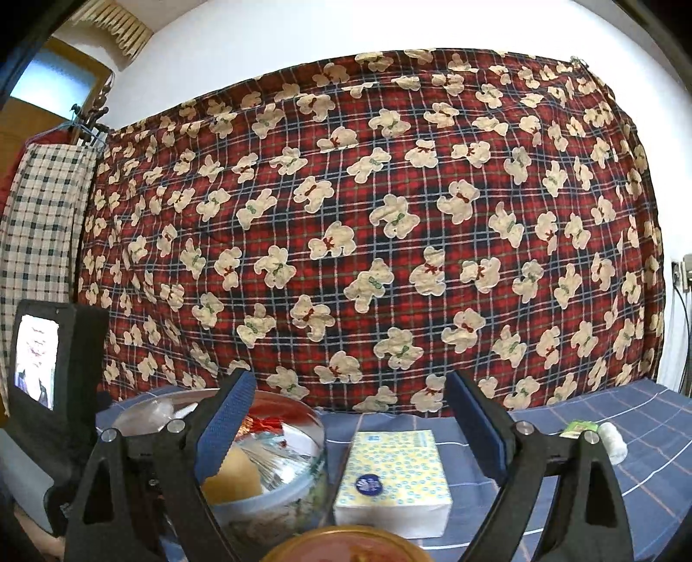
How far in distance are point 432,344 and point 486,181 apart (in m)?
0.290

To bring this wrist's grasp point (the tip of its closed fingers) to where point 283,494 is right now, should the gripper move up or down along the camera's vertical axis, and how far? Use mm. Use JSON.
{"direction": "down", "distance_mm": 114}

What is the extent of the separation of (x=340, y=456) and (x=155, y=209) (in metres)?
0.635

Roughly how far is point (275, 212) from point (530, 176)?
47.4cm

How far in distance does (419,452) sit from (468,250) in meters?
0.309

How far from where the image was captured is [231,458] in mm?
217

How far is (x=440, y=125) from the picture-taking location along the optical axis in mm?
411

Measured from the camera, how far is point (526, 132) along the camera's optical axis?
1.146ft

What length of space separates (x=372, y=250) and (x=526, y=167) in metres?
0.340

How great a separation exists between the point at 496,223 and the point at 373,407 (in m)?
0.381

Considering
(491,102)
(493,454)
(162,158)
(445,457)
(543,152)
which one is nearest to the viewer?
(493,454)

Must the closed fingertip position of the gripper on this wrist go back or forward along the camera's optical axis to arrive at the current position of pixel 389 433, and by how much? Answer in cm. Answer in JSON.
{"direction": "forward", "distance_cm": 14.3}

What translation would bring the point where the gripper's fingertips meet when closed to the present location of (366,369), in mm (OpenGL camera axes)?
(28, -80, -294)

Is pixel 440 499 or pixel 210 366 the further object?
pixel 210 366

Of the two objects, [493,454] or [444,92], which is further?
[444,92]

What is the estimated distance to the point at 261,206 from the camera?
1.421 ft

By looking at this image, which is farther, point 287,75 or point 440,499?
point 287,75

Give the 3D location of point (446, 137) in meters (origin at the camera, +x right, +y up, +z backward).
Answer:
(0.177, 0.293, -0.399)

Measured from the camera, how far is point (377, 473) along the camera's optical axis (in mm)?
198

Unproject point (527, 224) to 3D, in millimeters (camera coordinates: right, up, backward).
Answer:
(316, 131, -381)

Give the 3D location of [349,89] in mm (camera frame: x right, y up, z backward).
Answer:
(0, 412, -406)

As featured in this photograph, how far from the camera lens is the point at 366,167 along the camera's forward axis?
417mm

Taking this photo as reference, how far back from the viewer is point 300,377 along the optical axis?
439 millimetres

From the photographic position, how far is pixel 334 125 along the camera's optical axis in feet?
1.426

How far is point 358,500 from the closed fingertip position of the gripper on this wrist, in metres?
0.128

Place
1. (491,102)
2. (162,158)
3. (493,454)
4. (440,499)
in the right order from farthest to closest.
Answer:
1. (162,158)
2. (491,102)
3. (440,499)
4. (493,454)

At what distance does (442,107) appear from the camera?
40.9cm
